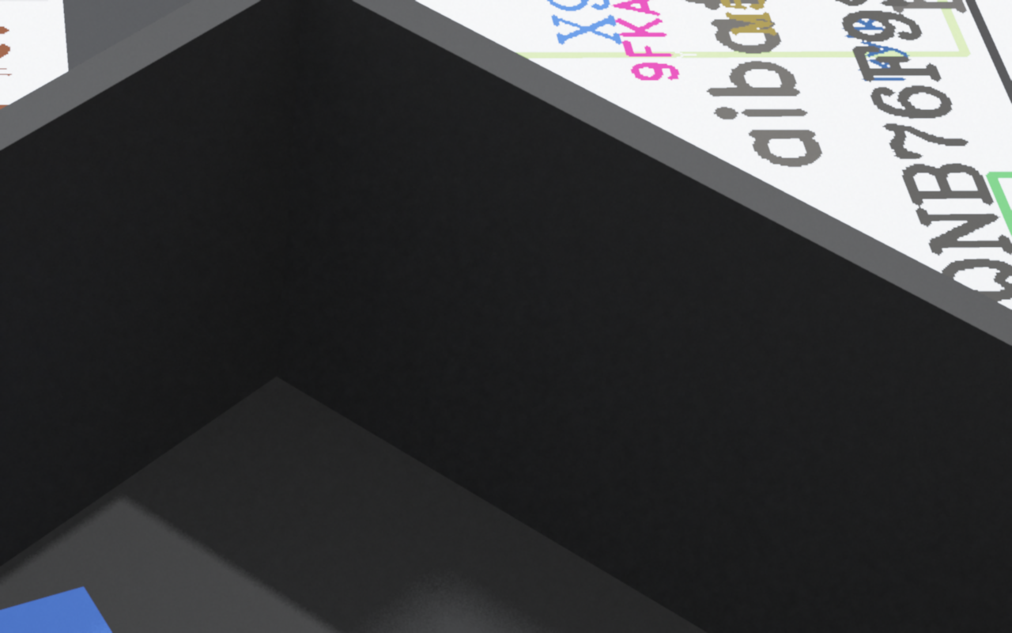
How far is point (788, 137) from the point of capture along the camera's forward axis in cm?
94.9

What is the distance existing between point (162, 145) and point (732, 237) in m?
0.13

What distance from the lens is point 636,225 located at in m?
0.74

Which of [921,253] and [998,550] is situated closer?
[998,550]

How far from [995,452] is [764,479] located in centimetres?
6.4

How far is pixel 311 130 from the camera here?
79.2 cm

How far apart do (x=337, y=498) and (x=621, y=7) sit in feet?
0.78

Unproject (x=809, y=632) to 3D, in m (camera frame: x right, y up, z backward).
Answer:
(0.068, -0.070, -0.763)

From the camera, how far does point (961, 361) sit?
2.290 ft

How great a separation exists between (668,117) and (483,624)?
21.9cm

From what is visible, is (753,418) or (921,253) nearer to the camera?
(753,418)

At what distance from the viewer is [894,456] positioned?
2.368ft

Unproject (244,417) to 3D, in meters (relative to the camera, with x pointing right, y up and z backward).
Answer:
(-0.063, -0.024, -0.828)

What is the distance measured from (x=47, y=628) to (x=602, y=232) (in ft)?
0.48

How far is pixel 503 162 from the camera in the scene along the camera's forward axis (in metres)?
0.76

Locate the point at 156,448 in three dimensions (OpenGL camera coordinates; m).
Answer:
(-0.083, -0.031, -0.811)

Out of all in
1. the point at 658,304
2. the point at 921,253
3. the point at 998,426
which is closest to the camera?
the point at 998,426

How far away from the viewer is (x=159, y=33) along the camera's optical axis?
746 millimetres

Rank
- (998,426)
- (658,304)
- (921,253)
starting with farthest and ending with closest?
(921,253) → (658,304) → (998,426)

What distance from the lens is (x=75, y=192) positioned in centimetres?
73.6

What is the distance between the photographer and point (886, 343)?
708 mm

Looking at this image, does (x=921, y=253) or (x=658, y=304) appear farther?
(x=921, y=253)

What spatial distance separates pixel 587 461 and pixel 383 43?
0.350 feet
